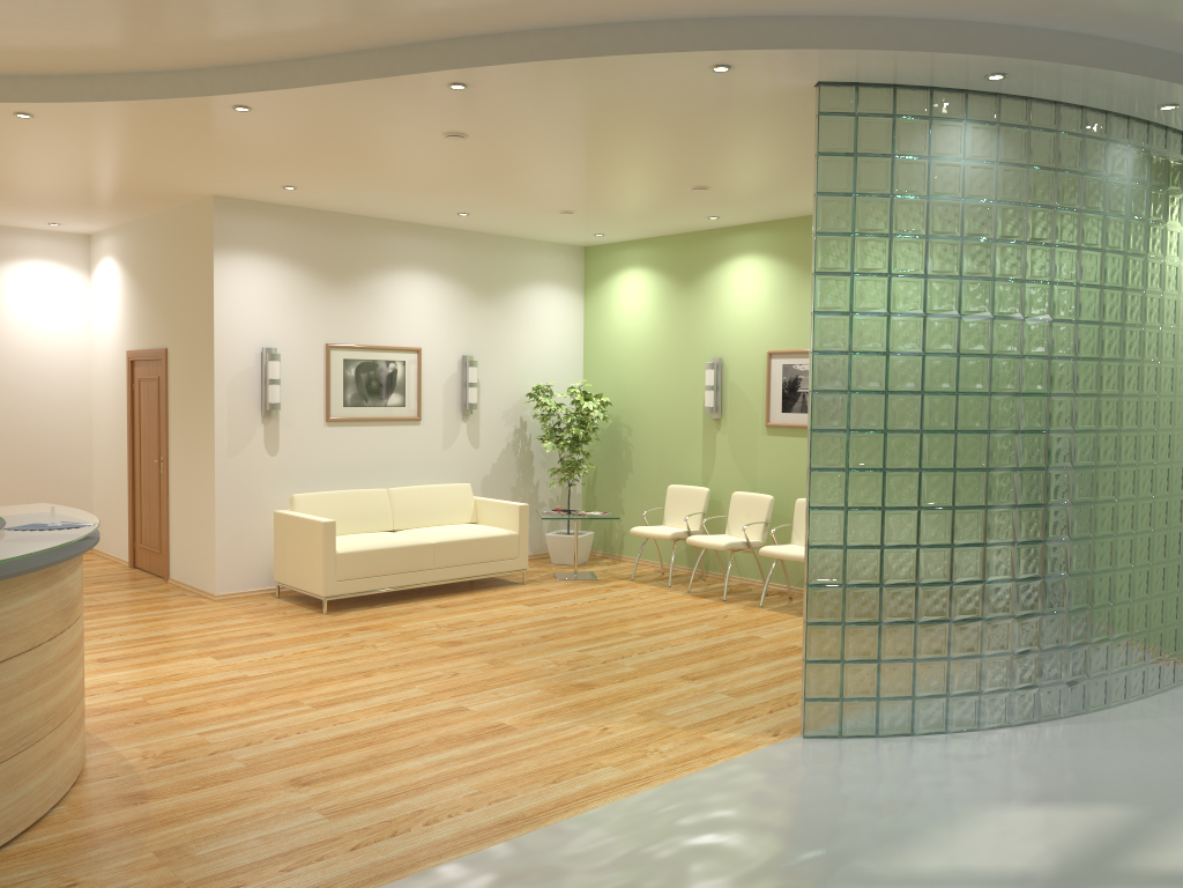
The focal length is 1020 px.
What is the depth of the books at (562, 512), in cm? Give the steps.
Opposite edges: (540, 513), (579, 511)
True span ≈ 37.8 cm
Span in pixels = √((579 − 540)² + (513 − 511)²) = 39 px
Depth = focal length × true span / span in pixels = 1020 × 37.8 / 39 = 988.6 cm
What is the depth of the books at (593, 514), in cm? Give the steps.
Opposite edges: (571, 514), (610, 513)
True span ≈ 36.9 cm
Span in pixels = √((610 − 571)² + (514 − 513)²) = 39 px
Depth = focal length × true span / span in pixels = 1020 × 36.9 / 39 = 965.1 cm
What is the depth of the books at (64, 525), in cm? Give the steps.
Opposite edges: (32, 527), (95, 524)
True span ≈ 29.5 cm
Span in pixels = √((95 − 32)² + (527 − 524)²) = 63 px
Depth = focal length × true span / span in pixels = 1020 × 29.5 / 63 = 477.6 cm
